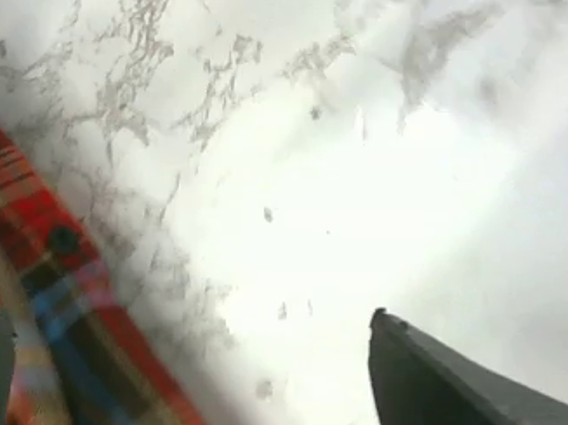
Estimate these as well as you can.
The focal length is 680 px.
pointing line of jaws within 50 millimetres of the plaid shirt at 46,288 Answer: no
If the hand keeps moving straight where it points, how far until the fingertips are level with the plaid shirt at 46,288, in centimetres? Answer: About 6.2 centimetres.
